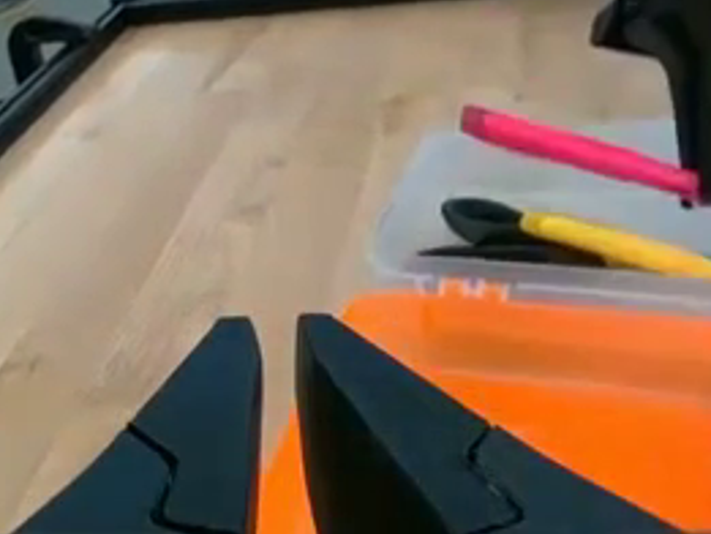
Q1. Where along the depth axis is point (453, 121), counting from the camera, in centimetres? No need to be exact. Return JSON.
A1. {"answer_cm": 54}

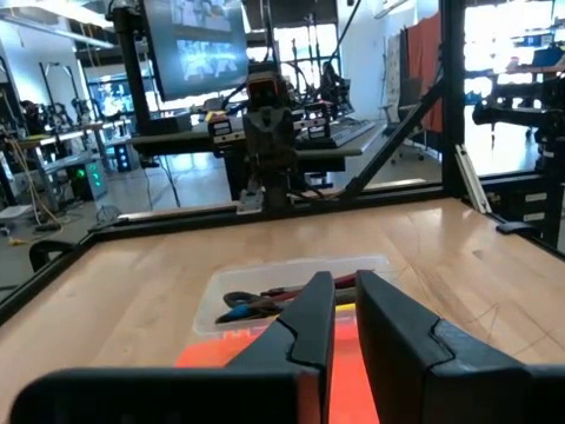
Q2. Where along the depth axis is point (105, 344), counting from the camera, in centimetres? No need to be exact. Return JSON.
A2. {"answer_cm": 43}

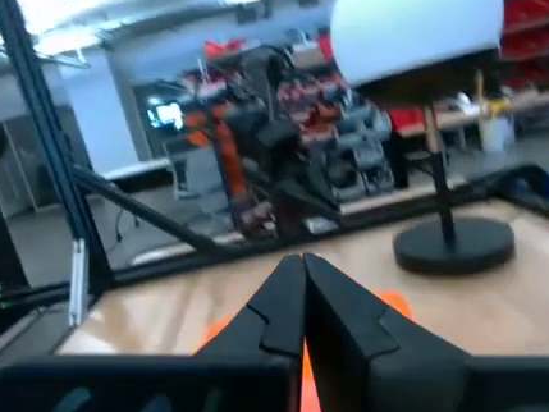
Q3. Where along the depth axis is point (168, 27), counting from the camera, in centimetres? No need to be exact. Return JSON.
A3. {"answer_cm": 471}

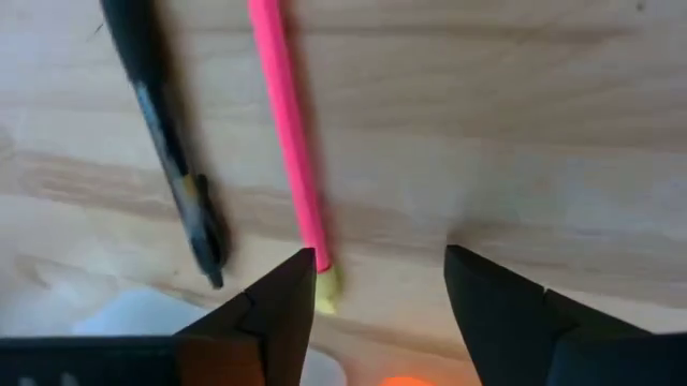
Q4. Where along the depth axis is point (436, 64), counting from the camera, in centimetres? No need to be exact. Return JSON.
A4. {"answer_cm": 7}

